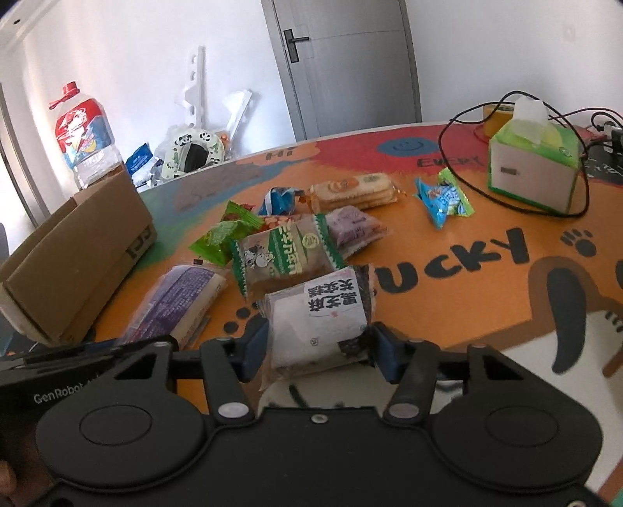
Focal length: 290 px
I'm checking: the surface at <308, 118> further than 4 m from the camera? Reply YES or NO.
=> NO
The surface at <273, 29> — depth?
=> 1.37 m
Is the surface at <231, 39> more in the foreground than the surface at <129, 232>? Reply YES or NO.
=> NO
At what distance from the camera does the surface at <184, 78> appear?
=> 1.50 m
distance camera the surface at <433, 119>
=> 1.56 m
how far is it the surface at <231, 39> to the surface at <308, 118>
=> 0.75 m
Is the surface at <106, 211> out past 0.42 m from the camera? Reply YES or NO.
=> NO
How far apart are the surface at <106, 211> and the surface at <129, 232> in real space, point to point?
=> 0.04 m
